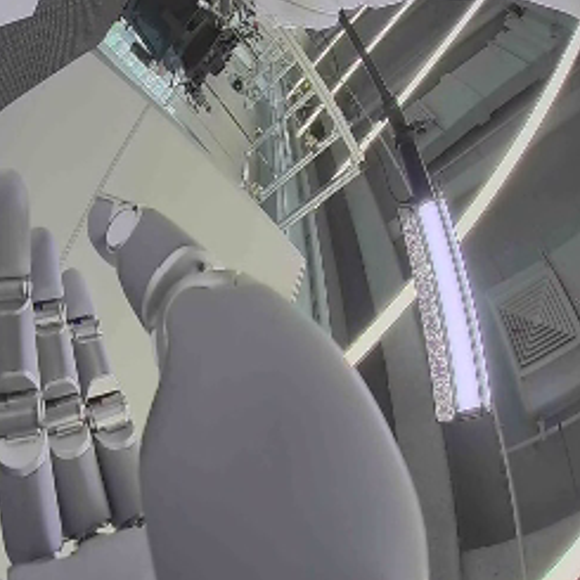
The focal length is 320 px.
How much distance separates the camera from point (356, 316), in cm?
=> 228.2cm
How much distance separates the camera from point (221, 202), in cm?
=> 105.3cm
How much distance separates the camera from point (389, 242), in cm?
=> 238.8cm
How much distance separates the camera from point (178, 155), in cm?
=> 94.6cm
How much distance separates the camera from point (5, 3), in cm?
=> 17.3cm
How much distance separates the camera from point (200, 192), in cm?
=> 99.7cm
